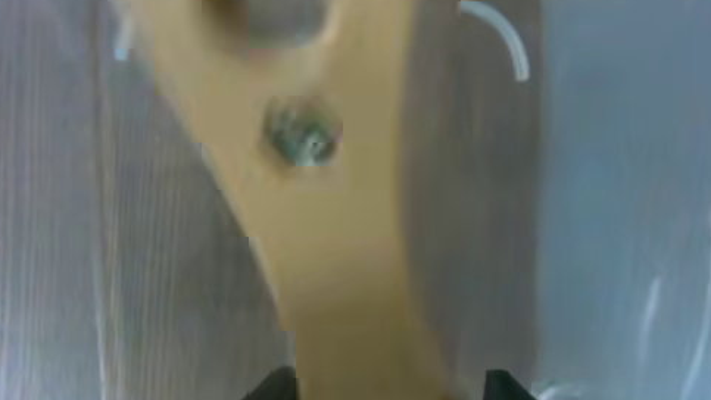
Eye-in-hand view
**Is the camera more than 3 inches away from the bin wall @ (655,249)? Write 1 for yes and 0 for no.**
1

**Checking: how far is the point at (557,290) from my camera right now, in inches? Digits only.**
8

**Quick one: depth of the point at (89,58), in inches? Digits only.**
7

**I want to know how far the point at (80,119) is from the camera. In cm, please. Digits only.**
17

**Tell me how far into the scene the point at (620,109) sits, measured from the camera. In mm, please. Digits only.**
189

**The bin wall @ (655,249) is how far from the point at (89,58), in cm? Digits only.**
23

